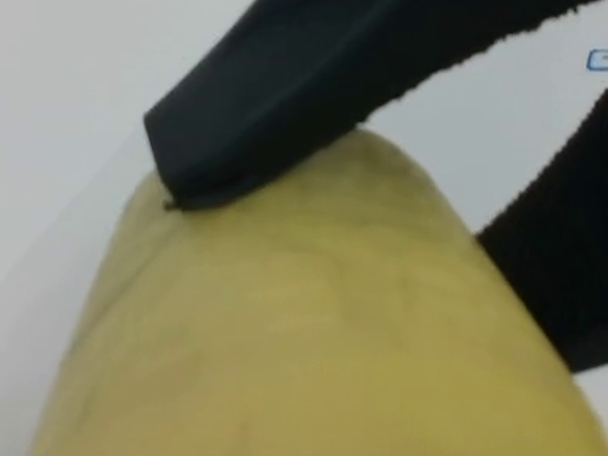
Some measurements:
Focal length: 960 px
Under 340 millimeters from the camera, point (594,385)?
No

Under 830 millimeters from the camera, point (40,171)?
Yes

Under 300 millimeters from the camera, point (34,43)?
No

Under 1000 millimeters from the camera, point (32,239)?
Yes

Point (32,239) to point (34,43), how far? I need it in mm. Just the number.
131

